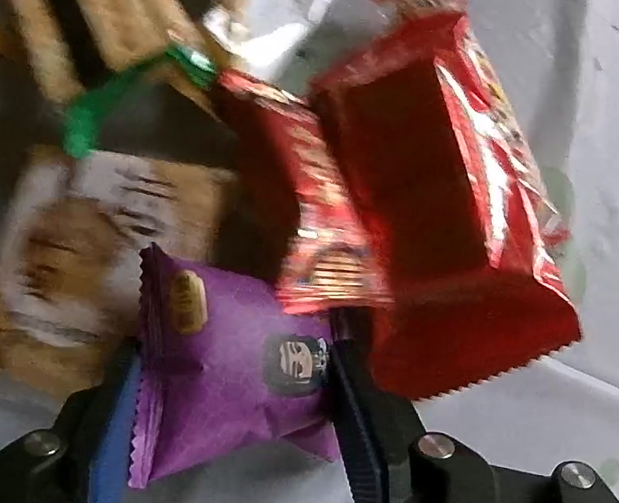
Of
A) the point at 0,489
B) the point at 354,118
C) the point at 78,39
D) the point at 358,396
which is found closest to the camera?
the point at 0,489

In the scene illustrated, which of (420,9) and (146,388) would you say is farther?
(420,9)

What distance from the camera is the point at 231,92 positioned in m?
0.14

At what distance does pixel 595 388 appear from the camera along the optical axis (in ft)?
0.48

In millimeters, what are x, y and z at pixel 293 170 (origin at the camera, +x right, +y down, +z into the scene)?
(-4, -22, 131)

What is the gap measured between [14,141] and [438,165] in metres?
0.15

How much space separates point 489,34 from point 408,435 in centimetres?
16.9

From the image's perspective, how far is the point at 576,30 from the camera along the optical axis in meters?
0.19

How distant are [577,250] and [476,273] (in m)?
0.06

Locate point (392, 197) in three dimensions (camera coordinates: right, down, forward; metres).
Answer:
(0.024, -0.015, 0.140)

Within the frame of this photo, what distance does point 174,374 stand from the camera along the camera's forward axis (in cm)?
9.9

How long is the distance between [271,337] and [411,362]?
0.142 ft

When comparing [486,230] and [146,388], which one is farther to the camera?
[486,230]

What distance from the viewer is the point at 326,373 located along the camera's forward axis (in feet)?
0.36

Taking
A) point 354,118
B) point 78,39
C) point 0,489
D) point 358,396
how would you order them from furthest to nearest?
point 354,118 → point 78,39 → point 358,396 → point 0,489

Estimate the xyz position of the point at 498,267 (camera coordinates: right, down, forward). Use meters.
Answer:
(0.050, 0.005, 0.124)

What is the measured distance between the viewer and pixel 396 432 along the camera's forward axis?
0.277 ft

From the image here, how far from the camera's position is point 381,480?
2.91 inches

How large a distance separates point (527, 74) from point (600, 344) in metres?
0.11

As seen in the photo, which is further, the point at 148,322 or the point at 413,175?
the point at 413,175

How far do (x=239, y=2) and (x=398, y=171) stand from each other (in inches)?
3.22

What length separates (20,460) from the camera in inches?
2.56

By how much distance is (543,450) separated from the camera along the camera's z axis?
0.14 metres
